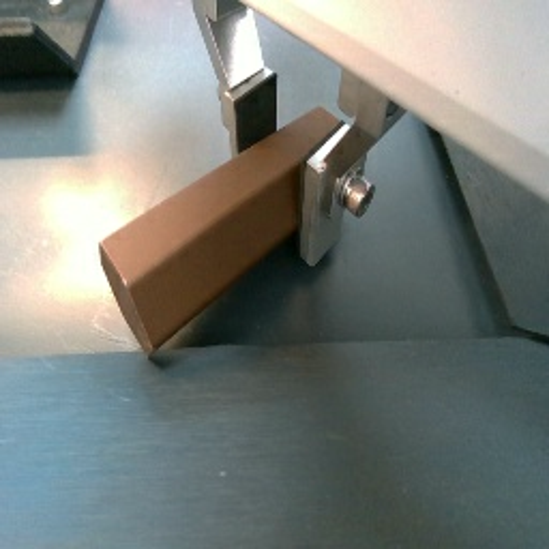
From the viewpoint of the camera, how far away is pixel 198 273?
0.377 feet

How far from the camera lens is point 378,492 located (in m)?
0.063

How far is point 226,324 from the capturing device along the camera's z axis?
0.135m

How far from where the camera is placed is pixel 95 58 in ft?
0.697

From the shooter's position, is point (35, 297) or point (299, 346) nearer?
point (299, 346)

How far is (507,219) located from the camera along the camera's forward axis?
134 millimetres

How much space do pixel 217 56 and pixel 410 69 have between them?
0.083 metres

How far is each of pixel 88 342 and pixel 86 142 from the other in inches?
3.63

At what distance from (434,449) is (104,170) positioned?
0.170 meters

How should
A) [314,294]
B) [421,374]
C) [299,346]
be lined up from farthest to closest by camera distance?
[314,294] → [299,346] → [421,374]

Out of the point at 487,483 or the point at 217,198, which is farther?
the point at 217,198

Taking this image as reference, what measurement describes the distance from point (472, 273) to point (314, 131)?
0.272 feet

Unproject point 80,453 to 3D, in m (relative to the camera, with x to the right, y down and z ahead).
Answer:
(-0.042, 0.030, 0.075)

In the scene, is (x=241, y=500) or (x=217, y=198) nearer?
(x=241, y=500)

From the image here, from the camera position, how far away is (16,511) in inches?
2.46

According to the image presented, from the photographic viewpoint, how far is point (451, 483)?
0.207 feet

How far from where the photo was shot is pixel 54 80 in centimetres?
20.3

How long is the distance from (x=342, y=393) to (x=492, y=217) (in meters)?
0.097

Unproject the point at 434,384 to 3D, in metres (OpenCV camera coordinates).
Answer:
(0.047, 0.023, 0.094)

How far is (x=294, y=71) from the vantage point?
0.206 meters

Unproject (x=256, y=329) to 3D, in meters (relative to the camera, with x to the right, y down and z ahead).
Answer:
(-0.005, 0.016, 0.134)

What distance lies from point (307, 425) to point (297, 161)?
0.079 metres

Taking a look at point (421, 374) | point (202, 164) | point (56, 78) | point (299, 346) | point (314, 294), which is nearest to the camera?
point (421, 374)
